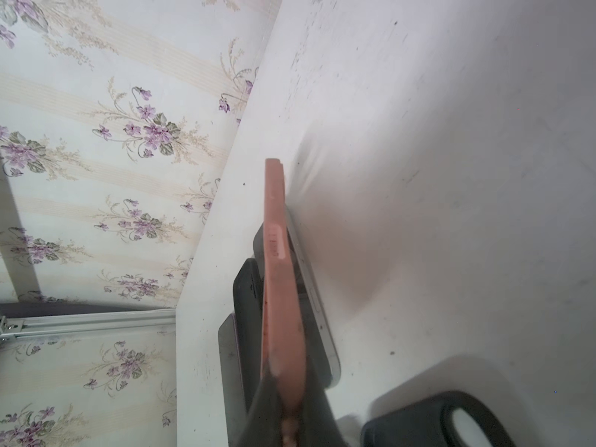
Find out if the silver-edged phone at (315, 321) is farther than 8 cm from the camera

yes

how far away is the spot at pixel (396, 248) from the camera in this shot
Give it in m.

about 0.139 m

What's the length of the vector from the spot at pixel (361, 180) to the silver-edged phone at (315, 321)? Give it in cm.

about 9.7 cm

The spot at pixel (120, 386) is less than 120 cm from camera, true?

yes

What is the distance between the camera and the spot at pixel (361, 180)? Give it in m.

about 0.165 m

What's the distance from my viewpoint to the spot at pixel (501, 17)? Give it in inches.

about 4.3 in

